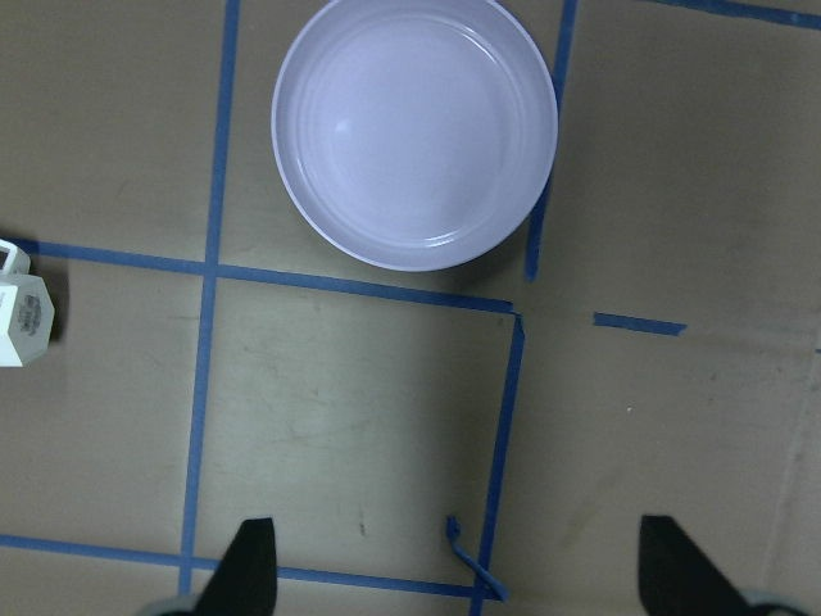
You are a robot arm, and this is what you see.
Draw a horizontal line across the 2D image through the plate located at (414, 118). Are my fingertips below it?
Yes.

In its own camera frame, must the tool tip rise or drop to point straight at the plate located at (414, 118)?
Up.

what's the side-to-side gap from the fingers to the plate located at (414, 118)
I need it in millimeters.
12 mm left.

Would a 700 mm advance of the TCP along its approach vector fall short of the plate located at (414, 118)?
No.

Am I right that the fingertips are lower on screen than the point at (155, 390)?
Yes.

